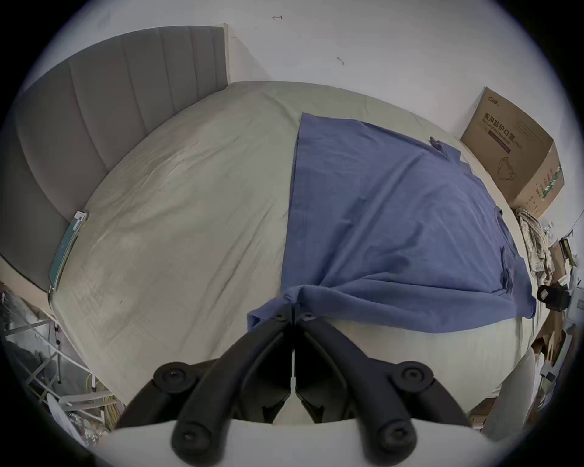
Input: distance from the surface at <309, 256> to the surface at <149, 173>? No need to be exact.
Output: Between the surface at <309, 256> and the surface at <149, 173>, the distance is 303 mm.
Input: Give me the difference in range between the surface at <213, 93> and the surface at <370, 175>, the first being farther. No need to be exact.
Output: The range offset of the surface at <213, 93> beyond the surface at <370, 175> is 297 mm.
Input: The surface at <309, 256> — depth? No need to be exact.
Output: The scene depth at the surface at <309, 256> is 166 mm.
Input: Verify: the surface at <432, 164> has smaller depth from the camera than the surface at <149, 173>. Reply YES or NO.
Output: NO
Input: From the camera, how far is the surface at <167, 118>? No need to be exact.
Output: Judging by eye, the surface at <167, 118> is 376 mm from the camera.
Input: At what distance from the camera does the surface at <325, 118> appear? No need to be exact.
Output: From the lens, the surface at <325, 118> is about 360 mm away.
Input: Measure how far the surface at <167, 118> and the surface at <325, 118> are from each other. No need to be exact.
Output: The straight-line distance between the surface at <167, 118> and the surface at <325, 118> is 490 mm.
